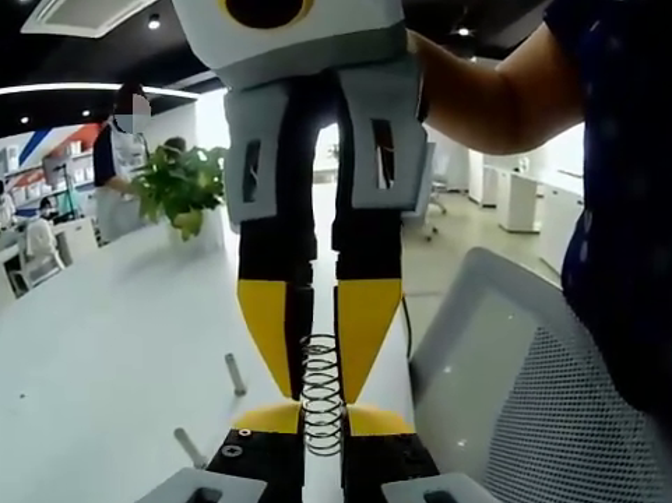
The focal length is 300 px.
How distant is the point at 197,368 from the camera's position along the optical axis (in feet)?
1.163

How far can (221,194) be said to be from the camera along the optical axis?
793 millimetres

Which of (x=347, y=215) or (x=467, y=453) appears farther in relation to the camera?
(x=467, y=453)

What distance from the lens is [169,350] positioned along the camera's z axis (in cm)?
39.0

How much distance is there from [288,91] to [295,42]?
0.084 feet

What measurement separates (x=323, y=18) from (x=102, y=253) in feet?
4.246

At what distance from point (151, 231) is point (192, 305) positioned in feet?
2.972

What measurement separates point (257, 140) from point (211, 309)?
0.466 m

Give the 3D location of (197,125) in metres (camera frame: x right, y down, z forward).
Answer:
(-2.735, -2.561, 5.085)

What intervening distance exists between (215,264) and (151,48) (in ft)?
14.475

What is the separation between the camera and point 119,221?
1.210 metres

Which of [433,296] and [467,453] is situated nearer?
[467,453]

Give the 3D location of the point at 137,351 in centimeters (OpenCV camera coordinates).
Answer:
(-32.1, 15.8, 38.2)

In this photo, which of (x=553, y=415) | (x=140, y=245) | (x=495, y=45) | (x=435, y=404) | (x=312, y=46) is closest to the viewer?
(x=312, y=46)

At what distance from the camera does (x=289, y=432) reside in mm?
78

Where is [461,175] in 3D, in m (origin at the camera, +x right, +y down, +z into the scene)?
(2.343, -1.436, 5.061)

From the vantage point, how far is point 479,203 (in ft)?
15.245

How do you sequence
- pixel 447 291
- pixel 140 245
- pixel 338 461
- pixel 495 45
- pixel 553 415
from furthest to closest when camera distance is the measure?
pixel 495 45, pixel 140 245, pixel 447 291, pixel 338 461, pixel 553 415

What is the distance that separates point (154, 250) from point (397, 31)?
1.040 metres

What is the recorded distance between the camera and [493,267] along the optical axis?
27.2cm

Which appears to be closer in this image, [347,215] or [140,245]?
[347,215]

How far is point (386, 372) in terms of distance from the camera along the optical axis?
33.8cm

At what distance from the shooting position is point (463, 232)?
11.817ft
